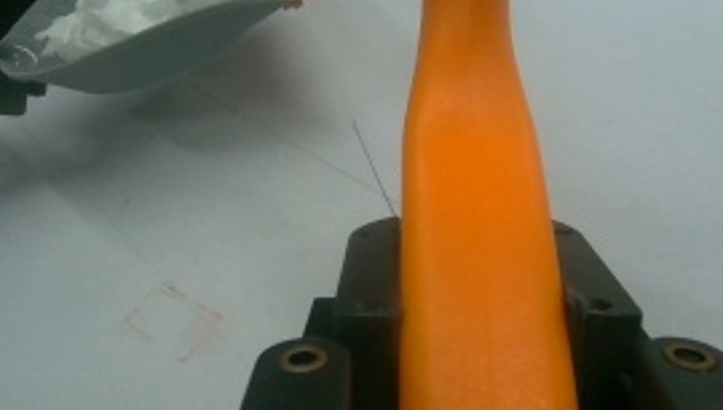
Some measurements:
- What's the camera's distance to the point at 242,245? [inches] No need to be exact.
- 11in.
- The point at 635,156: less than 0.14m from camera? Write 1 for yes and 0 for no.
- 0
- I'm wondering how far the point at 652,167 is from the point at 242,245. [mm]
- 179mm.
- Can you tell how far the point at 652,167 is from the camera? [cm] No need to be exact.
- 23cm.
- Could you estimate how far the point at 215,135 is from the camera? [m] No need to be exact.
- 0.34m.
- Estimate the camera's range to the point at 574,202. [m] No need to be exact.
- 0.23m.
